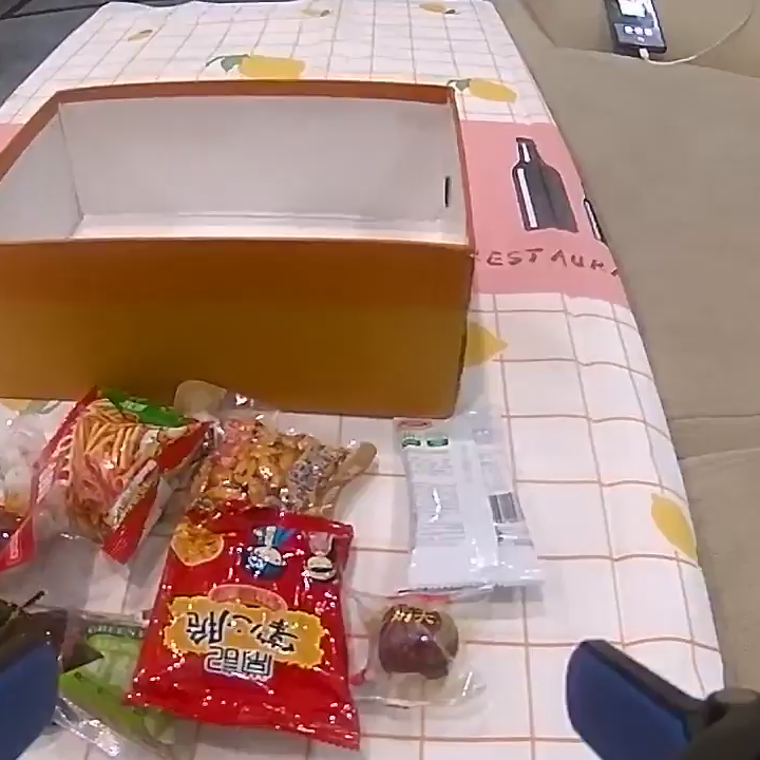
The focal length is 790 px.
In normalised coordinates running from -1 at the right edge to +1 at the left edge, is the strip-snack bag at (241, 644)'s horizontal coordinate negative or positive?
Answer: positive
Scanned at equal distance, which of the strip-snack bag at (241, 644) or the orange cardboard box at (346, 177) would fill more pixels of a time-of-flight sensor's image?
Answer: the orange cardboard box
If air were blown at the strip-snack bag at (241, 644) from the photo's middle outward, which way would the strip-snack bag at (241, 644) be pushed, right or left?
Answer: left
